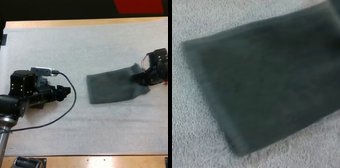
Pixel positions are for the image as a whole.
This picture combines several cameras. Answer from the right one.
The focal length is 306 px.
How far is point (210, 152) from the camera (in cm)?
32.8
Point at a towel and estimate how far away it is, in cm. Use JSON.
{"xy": [274, 82], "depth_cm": 34.6}
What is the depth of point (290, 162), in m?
0.369
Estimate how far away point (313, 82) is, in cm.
38.3
